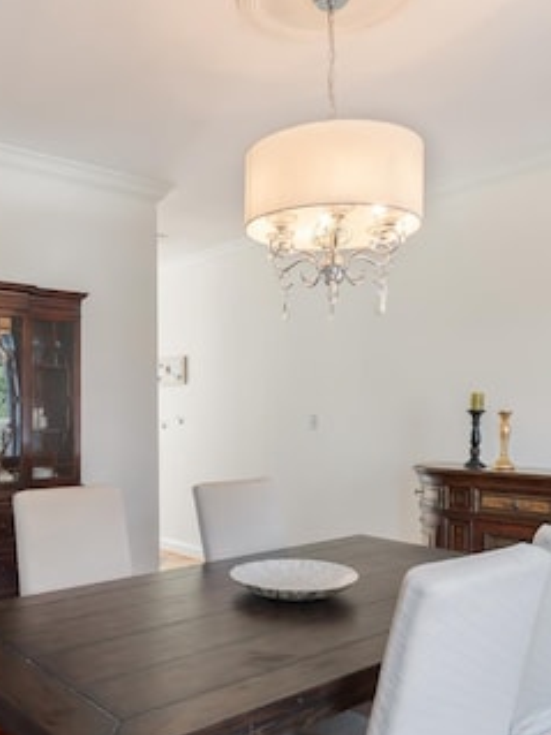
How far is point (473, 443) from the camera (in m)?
3.576
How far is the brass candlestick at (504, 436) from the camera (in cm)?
344.4
